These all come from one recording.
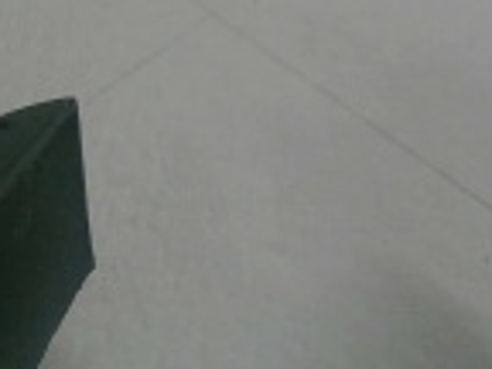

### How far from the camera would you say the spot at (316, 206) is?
approx. 15.1 cm

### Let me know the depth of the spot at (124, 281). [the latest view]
approx. 14.5 cm

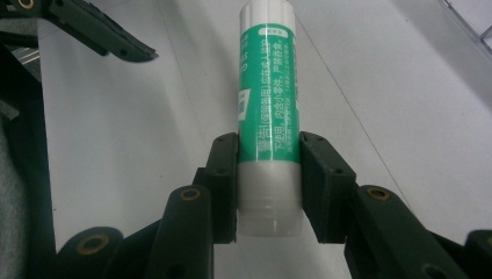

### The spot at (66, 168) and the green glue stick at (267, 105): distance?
approx. 15.7 cm

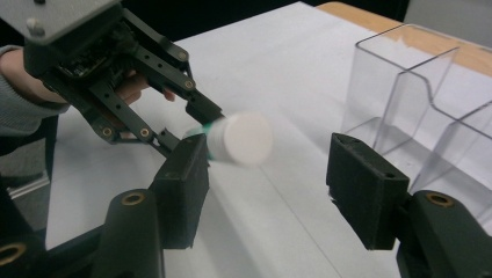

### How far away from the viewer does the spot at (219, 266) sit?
approx. 18.6 cm

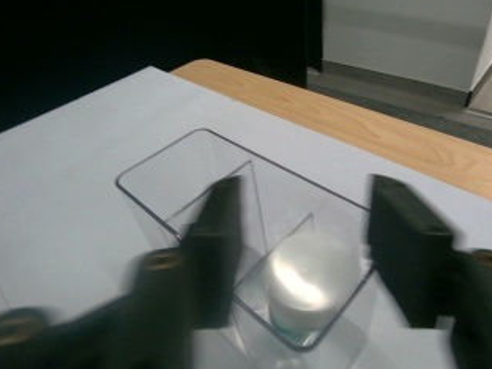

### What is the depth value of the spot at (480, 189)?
approx. 29.5 cm

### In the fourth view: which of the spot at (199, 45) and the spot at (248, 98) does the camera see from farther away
the spot at (199, 45)

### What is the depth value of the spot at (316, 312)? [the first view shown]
approx. 13.9 cm

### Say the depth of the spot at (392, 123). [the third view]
approx. 19.6 cm

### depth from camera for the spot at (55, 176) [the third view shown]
approx. 27.5 cm

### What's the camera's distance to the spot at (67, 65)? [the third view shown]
approx. 14.9 cm

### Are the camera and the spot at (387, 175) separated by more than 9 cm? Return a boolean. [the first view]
true

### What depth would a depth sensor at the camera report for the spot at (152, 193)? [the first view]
approx. 15.5 cm

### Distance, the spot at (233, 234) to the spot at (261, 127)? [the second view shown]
approx. 3.3 cm

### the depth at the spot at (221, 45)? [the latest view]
approx. 119.7 cm

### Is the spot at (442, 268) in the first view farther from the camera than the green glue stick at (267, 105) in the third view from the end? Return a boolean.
true

